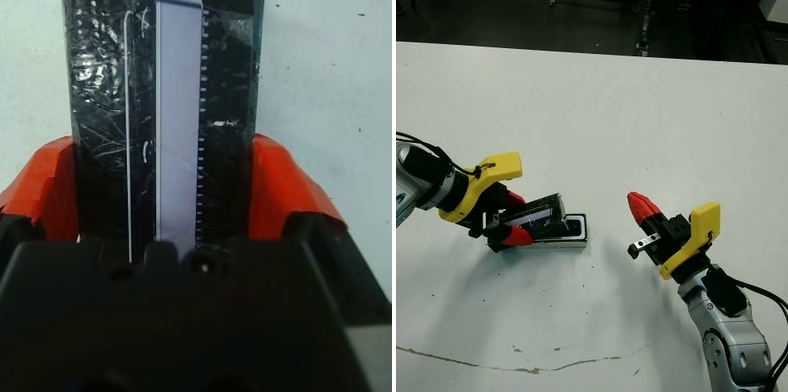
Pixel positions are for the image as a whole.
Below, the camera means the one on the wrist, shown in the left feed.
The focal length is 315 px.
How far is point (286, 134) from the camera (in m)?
0.165
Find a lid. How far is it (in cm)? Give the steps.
Pixel: (161, 67)
Edges: (71, 95), (256, 99)
Span in the image = √((256 − 71)² + (99 − 95)²) = 185 px
Real span ≈ 6.2 cm
Distance from the camera = focal length × real span / span in the image = 315 × 6.2 / 185 = 10.6 cm
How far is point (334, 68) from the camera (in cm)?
16.8
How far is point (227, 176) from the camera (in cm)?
10.9
